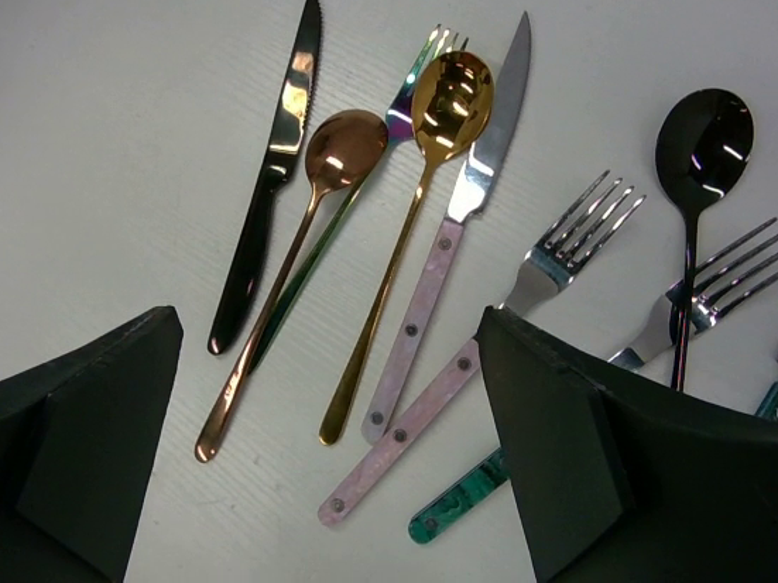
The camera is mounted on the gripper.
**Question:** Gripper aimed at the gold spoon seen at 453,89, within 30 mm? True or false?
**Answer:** False

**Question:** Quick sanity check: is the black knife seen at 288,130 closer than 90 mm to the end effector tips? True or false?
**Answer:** False

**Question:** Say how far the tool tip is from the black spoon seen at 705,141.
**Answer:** 208 mm

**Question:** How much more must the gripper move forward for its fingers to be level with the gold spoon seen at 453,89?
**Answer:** 153 mm

